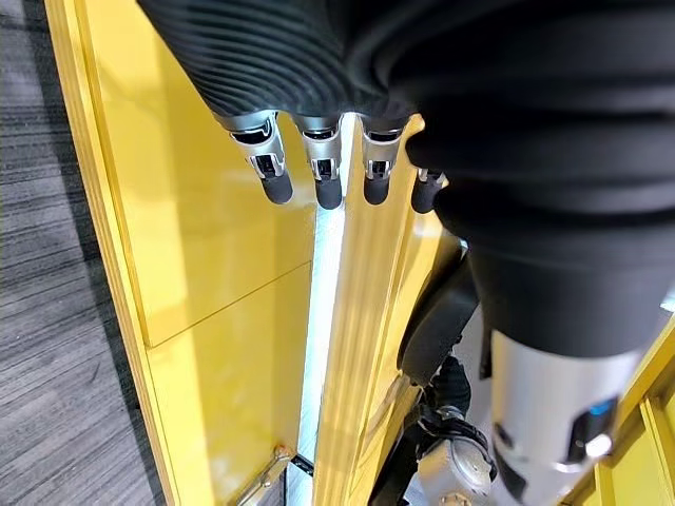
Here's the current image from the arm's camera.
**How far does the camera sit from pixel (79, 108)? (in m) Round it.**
0.34 m

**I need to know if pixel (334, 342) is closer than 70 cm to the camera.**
yes

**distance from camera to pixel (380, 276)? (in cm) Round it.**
23 cm

